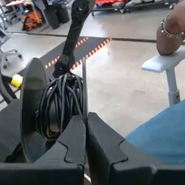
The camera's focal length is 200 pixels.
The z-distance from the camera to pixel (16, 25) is 543.8 centimetres.
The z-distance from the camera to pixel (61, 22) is 466.0 centimetres.
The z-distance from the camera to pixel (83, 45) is 318.6 centimetres.
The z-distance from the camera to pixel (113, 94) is 201.2 centimetres.
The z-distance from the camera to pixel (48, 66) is 303.6 centimetres.
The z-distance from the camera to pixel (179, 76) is 191.5 centimetres.
